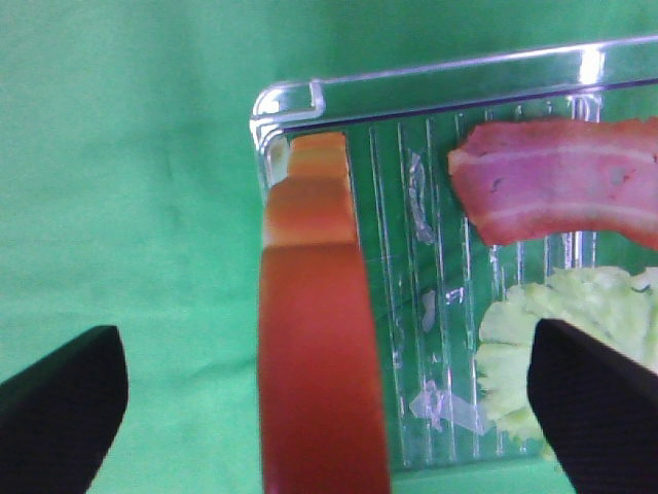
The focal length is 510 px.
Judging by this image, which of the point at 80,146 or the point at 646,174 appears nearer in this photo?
the point at 646,174

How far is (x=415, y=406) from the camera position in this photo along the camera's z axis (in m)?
0.23

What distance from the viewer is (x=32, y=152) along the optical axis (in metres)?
0.20

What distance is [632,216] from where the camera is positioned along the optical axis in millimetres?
181

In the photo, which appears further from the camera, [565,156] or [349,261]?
[565,156]

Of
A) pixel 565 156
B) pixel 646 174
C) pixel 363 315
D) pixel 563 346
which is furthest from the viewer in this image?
pixel 565 156

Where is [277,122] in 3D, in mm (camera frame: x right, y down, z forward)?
(-15, -30, 150)

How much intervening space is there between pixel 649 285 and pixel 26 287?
0.778 feet

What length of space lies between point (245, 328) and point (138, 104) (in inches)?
4.00

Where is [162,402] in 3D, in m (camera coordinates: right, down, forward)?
(-0.075, 0.081, 0.232)

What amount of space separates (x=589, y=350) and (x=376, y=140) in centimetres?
11.6

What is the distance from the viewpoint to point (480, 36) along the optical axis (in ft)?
0.61

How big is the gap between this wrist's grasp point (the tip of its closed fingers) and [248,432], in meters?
0.14

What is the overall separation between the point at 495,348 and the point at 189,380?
0.14 meters

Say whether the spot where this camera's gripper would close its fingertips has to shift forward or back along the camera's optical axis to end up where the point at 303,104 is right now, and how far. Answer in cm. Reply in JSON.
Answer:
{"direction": "forward", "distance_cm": 3.1}

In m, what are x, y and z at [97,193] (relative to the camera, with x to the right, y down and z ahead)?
(-0.091, -0.012, 0.203)

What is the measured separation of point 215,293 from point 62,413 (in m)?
0.12

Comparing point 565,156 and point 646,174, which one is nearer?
point 646,174

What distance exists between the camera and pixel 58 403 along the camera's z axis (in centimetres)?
9.2

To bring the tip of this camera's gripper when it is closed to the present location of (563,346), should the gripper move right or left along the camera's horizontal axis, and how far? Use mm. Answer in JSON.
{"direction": "right", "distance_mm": 49}

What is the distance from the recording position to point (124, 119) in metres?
0.19

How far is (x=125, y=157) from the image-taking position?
198 millimetres

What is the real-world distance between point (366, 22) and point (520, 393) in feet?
0.56

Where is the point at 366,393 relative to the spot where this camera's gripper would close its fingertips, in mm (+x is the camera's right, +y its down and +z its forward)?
(6, -7, -46)

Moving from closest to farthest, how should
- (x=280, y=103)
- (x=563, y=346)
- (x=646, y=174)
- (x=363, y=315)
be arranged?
(x=363, y=315) < (x=563, y=346) < (x=280, y=103) < (x=646, y=174)

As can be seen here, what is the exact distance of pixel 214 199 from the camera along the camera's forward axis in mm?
204

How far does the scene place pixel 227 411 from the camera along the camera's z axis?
234mm
